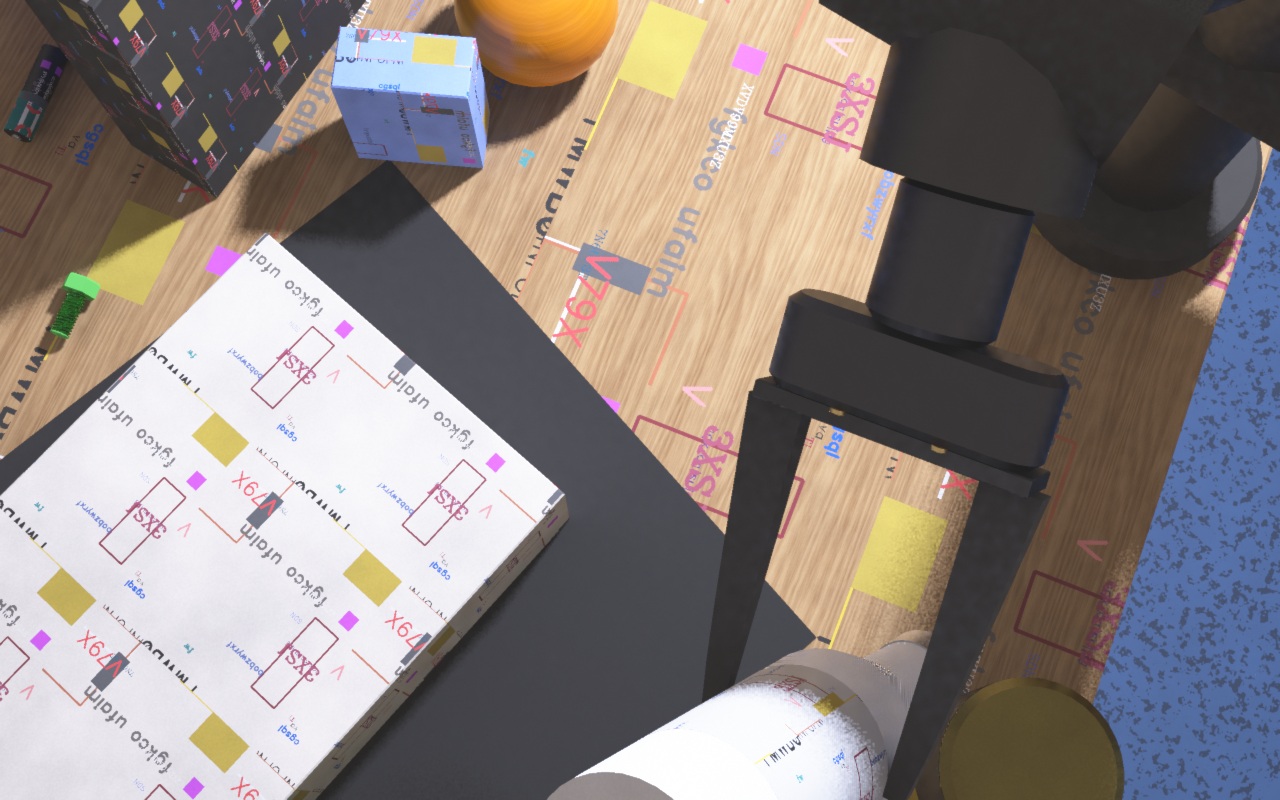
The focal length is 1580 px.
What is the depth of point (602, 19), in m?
0.77
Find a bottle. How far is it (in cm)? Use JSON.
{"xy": [776, 734], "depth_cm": 45.7}
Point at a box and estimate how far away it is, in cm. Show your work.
Position in the image: (412, 96)
Endpoints: (332, 90), (487, 103)
Size in the image = √((487 − 332)² + (103 − 90)²) = 156 px
Actual size ≈ 7.8 cm
Depth = focal length × actual size / size in the image = 1580 × 7.8 / 156 = 79.0 cm
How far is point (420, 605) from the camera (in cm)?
68.9
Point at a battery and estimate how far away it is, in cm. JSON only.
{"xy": [36, 93], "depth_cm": 80.2}
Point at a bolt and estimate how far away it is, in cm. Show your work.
Position in the image: (73, 303)
Endpoints: (56, 335), (85, 277)
Size in the image = √((85 − 56)² + (335 − 277)²) = 65 px
Actual size ≈ 3.2 cm
Depth = focal length × actual size / size in the image = 1580 × 3.2 / 65 = 77.8 cm
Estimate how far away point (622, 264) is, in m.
0.80
